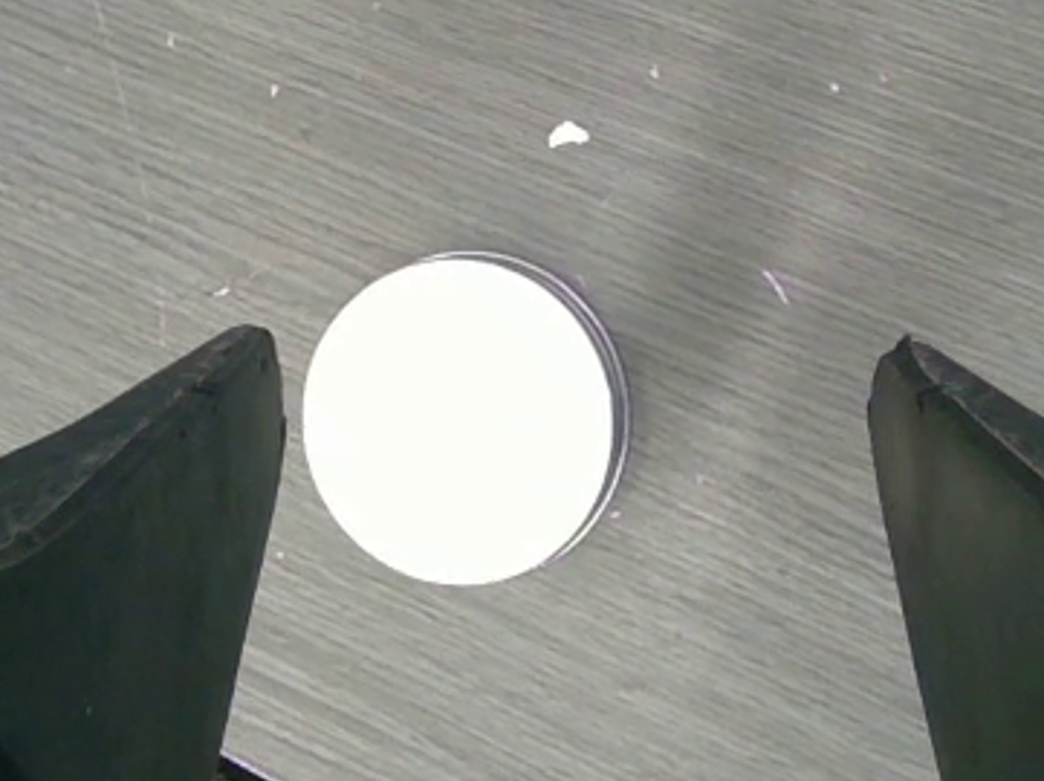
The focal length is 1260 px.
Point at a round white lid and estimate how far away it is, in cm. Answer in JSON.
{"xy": [464, 417], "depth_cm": 31.4}
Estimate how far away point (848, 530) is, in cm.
30.3
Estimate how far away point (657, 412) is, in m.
0.314
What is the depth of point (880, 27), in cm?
30.4
